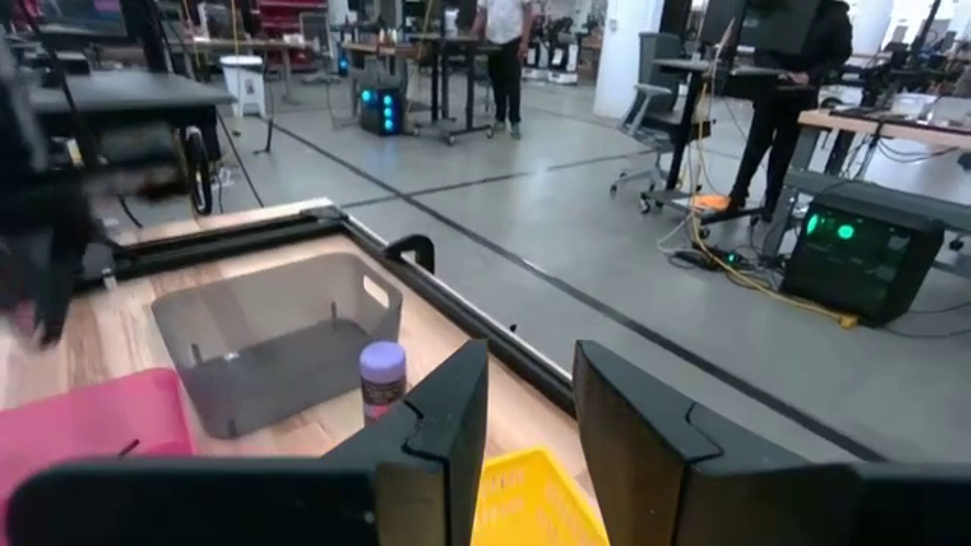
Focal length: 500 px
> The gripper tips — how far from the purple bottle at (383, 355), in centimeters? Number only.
26.7
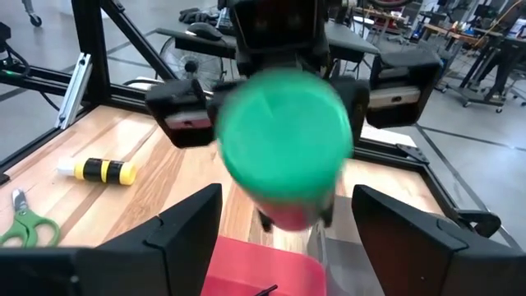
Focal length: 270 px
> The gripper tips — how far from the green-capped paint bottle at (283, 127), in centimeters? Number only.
5.2
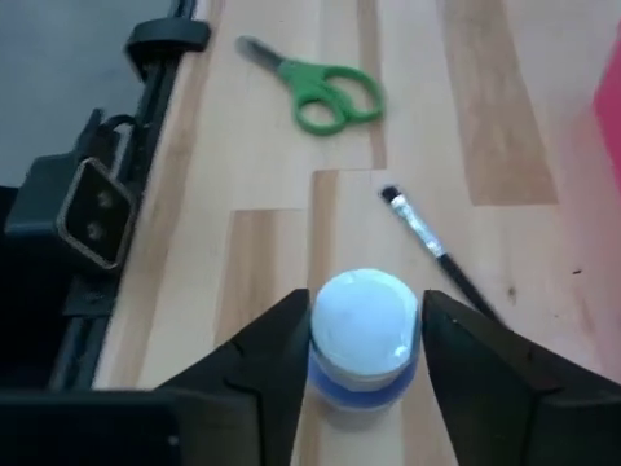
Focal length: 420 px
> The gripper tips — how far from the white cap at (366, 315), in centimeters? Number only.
0.2
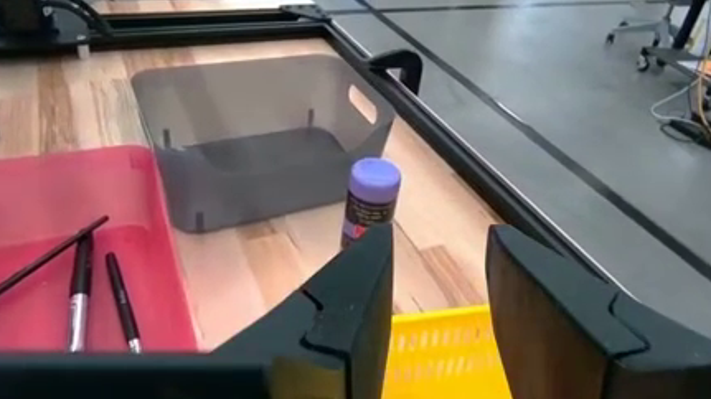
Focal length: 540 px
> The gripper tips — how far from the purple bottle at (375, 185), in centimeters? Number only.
23.5
